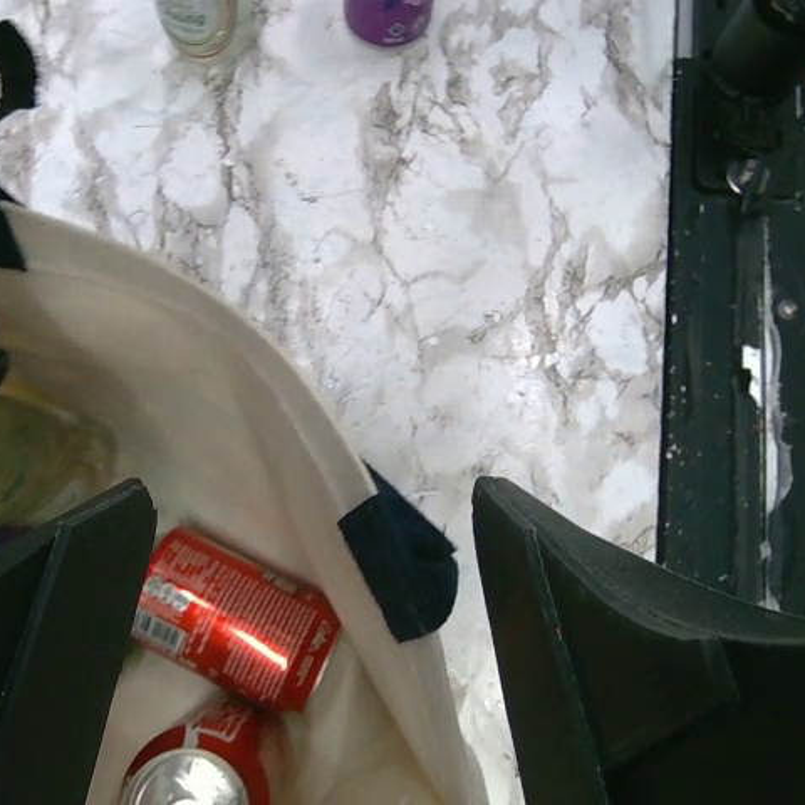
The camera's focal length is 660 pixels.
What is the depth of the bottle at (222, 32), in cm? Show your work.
True span ~ 6.3 cm
Opposite edges: (166, 32), (254, 32)
Span in the image = 254 - 166 = 88 px
Distance from the camera = focal length * true span / span in the image = 660 * 6.3 / 88 = 47.2 cm
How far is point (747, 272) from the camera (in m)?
0.443
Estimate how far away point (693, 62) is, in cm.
47.9
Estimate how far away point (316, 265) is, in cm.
44.6
